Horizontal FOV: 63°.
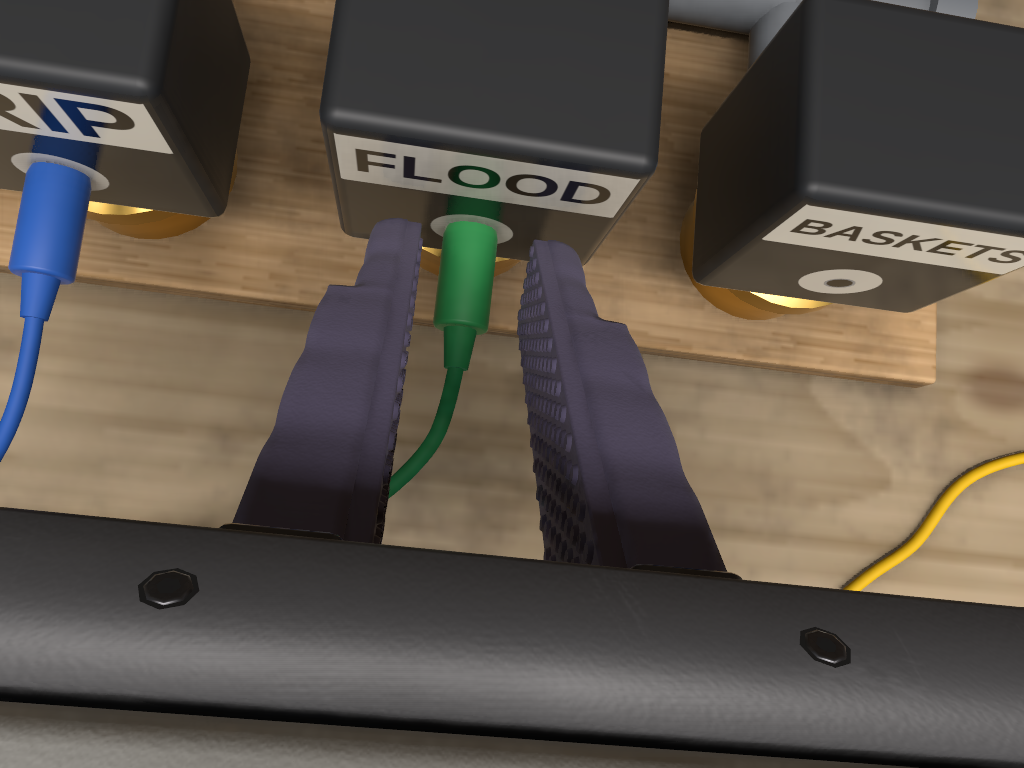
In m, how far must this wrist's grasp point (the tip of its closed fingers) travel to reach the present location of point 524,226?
0.018

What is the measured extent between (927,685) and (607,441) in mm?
56

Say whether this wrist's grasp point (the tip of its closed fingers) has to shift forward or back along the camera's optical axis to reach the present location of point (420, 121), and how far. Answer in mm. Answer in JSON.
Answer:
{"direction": "back", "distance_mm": 41}

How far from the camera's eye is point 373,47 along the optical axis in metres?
0.166

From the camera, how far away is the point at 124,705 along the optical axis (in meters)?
0.062

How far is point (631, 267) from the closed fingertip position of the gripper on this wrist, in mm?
91

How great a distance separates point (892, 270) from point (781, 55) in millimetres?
61

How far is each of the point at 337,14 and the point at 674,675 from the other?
0.482 ft

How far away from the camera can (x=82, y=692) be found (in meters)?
0.061

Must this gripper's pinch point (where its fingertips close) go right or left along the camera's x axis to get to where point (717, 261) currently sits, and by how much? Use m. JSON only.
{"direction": "right", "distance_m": 0.065}

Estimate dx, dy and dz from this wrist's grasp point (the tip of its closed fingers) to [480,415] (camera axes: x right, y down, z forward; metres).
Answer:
(0.000, 0.037, 0.072)

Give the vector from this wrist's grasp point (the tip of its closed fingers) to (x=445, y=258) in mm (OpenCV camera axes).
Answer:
(-6, -5, 1)

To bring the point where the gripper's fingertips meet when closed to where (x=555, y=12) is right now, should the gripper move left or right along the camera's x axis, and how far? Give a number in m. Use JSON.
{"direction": "right", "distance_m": 0.019}

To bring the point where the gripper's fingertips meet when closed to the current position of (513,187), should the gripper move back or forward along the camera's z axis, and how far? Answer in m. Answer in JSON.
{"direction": "back", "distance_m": 0.022}

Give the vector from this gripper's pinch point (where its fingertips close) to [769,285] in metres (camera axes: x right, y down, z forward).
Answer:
(0.082, -0.001, 0.027)

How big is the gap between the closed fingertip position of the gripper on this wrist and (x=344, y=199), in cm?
3.6

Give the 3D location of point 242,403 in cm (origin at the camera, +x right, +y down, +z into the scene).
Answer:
(-8.7, 0.6, 26.9)

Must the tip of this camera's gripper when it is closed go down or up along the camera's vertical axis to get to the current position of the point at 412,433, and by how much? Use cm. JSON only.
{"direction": "down", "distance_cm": 4.3}

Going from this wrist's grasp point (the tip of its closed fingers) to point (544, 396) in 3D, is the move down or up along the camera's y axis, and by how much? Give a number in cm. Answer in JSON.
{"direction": "down", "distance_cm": 2.9}

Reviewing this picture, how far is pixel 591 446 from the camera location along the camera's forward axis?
4.82 inches
